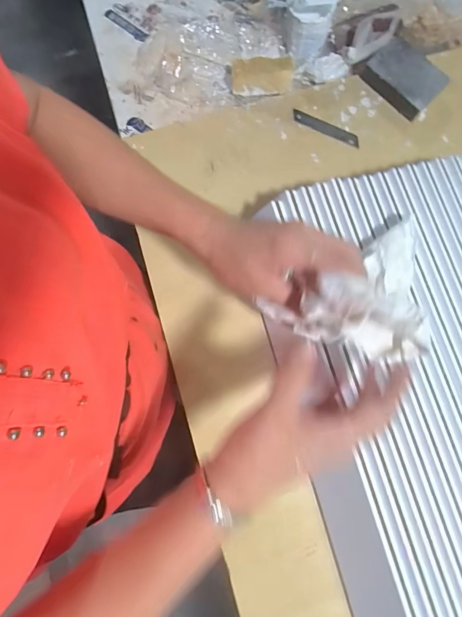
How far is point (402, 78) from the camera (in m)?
0.45
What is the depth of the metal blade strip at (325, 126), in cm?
47.0
